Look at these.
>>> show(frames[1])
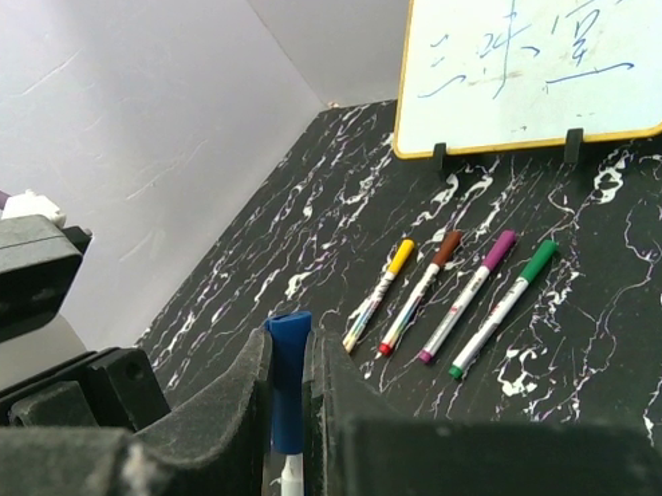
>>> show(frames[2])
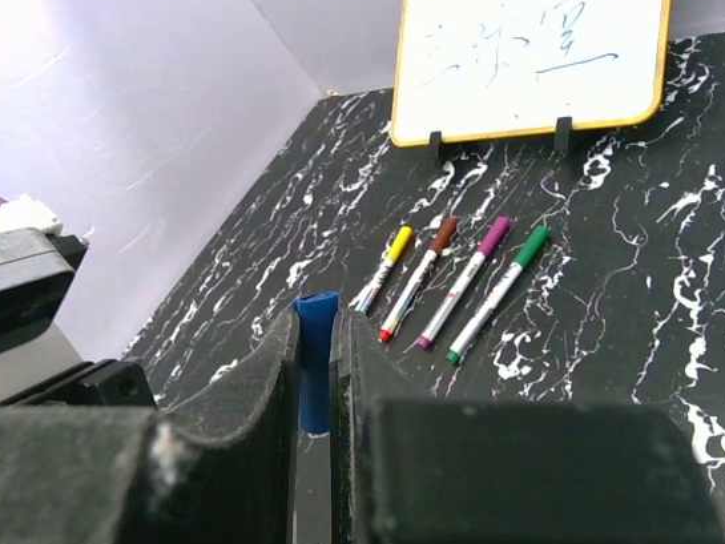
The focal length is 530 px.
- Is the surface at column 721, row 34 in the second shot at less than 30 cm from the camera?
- no
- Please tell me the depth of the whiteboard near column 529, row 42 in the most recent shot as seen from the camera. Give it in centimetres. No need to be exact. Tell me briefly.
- Close to 52 cm.
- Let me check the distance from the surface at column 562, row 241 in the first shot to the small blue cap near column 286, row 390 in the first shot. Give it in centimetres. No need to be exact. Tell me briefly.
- The distance is about 37 cm.
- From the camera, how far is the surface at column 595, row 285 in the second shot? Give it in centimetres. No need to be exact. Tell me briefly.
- The surface at column 595, row 285 in the second shot sits about 40 cm away.
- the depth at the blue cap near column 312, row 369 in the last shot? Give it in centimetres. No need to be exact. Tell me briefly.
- Approximately 14 cm.
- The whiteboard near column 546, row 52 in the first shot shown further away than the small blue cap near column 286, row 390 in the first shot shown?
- yes
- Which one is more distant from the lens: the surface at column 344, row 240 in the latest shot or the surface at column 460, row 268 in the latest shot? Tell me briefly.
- I'd go with the surface at column 344, row 240 in the latest shot.
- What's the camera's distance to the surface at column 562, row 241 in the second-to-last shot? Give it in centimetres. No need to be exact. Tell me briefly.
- About 45 cm.
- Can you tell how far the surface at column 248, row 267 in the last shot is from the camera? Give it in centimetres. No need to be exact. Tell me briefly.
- Roughly 71 cm from the viewpoint.
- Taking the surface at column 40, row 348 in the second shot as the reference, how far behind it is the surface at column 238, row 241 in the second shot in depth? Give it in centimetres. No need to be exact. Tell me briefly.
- Roughly 58 cm.
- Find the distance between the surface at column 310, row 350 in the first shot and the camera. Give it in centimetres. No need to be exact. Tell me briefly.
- Roughly 12 cm.
